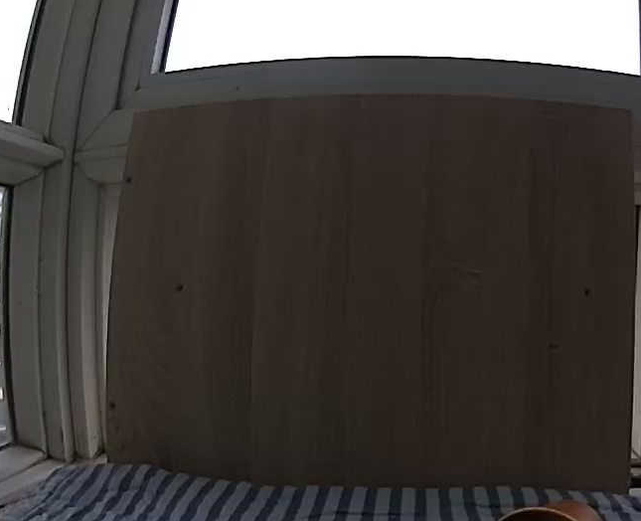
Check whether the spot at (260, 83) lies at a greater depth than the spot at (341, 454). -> yep
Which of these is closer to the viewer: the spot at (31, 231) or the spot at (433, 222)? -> The closer one is the spot at (433, 222).
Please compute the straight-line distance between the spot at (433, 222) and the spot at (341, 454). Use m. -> That's roughly 0.245 m.
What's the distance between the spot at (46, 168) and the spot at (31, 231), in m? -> Straight line: 0.077 m.
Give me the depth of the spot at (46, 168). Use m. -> It's roughly 0.716 m from the lens.
